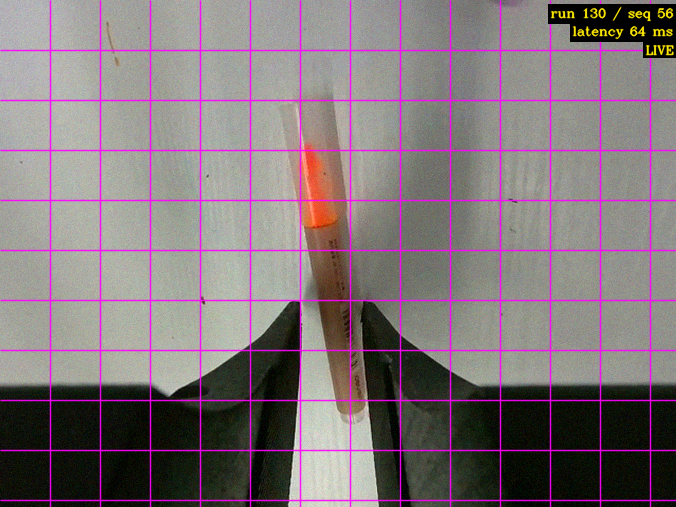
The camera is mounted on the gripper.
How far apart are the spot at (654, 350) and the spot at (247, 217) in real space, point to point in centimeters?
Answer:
14
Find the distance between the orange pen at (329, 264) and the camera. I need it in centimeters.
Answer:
14
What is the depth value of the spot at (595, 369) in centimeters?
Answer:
14
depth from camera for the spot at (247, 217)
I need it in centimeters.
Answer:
15
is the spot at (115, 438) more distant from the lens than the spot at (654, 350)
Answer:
No
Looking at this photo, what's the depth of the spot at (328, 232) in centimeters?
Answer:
14
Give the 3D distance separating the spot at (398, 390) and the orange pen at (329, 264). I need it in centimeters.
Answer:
7
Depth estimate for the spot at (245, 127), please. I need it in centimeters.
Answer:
14
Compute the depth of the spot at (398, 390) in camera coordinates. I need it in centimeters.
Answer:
7
